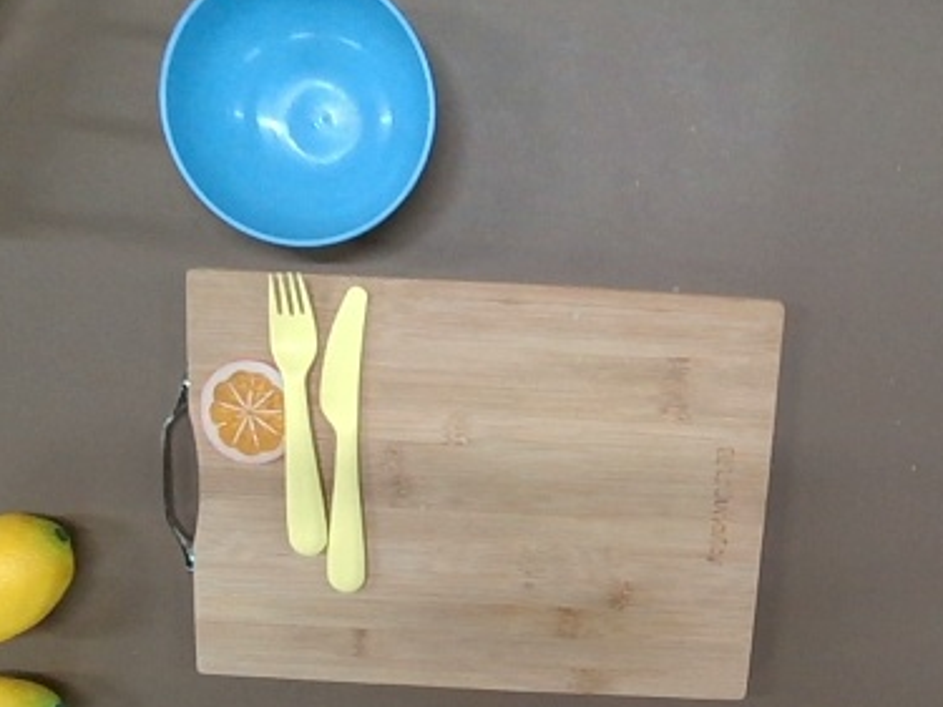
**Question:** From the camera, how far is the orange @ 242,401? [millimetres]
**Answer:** Depth: 542 mm.

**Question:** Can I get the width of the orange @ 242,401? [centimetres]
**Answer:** 4.7 cm

